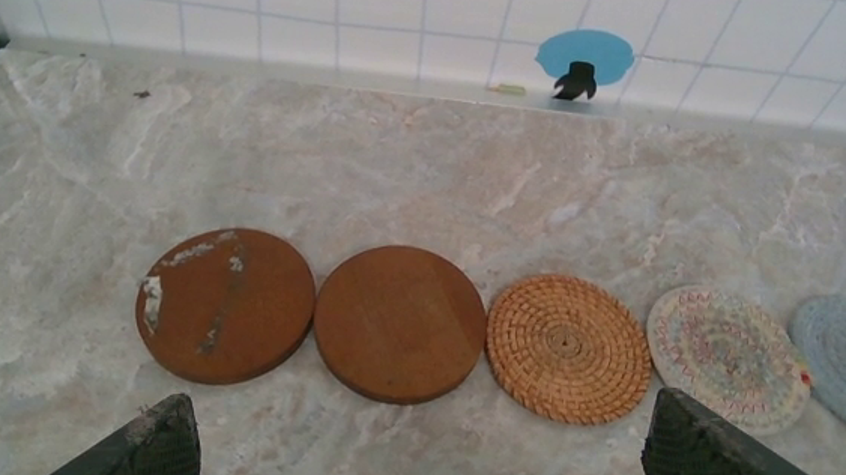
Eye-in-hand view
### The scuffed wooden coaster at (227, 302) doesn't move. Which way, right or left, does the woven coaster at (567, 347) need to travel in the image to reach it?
left

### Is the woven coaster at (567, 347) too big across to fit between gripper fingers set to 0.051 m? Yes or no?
yes

